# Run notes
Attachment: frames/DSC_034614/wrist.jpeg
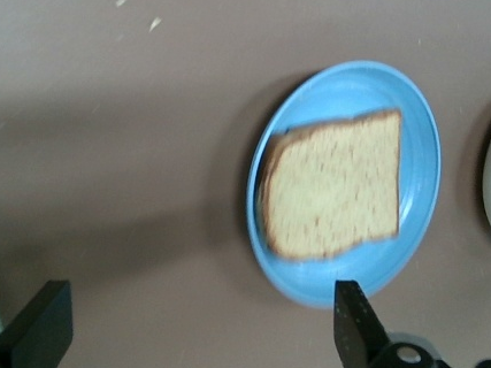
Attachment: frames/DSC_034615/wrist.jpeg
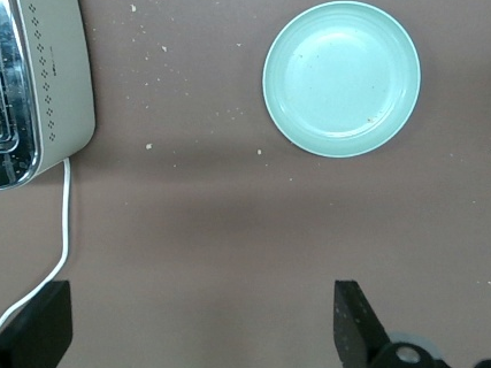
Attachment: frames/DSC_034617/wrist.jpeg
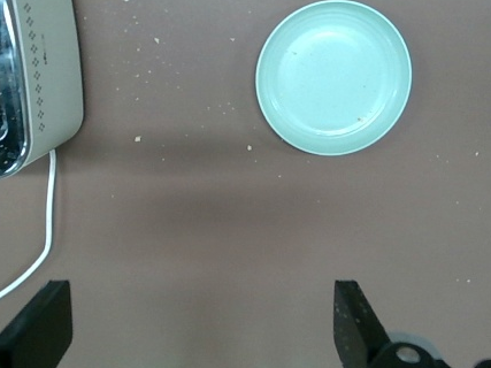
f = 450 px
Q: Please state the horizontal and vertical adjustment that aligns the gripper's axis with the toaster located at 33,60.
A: left 0.184 m, up 0.097 m
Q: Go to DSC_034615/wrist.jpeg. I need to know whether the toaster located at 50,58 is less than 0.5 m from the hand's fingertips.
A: yes
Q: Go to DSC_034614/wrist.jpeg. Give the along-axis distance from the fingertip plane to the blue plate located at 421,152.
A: 0.241 m
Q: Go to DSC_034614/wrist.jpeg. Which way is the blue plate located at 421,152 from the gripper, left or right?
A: right
